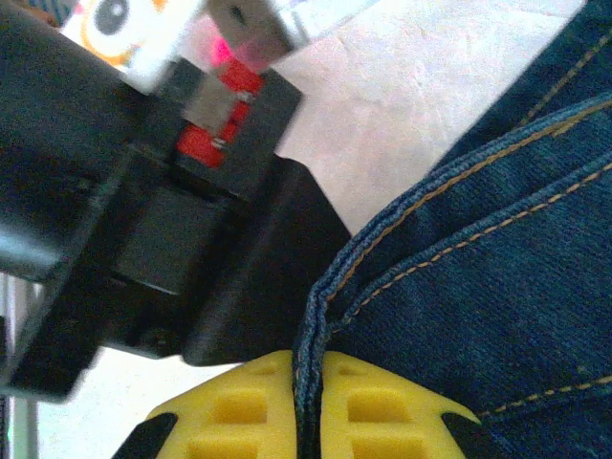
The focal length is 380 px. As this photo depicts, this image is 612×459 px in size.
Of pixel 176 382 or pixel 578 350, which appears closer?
pixel 578 350

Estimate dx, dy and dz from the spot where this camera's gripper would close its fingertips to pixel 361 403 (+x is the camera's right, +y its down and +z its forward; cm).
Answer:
(1.0, -0.3, -2.2)

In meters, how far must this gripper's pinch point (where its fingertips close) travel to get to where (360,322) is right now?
0.038

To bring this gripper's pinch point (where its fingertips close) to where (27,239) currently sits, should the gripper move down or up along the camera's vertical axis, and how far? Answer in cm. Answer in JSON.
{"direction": "up", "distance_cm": 3.3}

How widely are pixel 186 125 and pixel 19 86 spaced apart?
2.9 centimetres

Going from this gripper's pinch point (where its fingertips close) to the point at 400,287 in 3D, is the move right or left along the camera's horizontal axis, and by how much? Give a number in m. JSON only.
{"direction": "right", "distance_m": 0.032}

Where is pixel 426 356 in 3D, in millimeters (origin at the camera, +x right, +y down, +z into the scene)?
(41, 41, 123)

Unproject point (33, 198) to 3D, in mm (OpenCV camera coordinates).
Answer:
(-50, -6, 69)

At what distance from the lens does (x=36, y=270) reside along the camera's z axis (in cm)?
7.5

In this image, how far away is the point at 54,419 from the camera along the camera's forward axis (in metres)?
0.244

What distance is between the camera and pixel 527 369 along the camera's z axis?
115mm

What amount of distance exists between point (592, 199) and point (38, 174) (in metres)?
0.151

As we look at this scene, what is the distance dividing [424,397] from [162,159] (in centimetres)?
6.8

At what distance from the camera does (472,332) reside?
0.399 feet

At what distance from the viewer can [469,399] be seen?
0.386 ft

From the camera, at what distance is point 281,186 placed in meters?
0.097

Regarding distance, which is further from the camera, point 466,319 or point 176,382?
point 176,382

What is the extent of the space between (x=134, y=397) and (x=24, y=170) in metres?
0.182

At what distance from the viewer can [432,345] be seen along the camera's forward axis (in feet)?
0.406

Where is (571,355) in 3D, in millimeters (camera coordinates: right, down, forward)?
(80, 37, 111)

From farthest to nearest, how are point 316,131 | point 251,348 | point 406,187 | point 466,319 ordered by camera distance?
1. point 316,131
2. point 406,187
3. point 466,319
4. point 251,348

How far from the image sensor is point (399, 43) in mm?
180

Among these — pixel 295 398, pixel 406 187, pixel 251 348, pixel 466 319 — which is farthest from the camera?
pixel 406 187

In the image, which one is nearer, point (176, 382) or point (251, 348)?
point (251, 348)

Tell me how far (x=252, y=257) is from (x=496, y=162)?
9.4 centimetres

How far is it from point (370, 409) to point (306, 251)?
0.147ft

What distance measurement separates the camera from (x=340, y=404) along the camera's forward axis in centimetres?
6.7
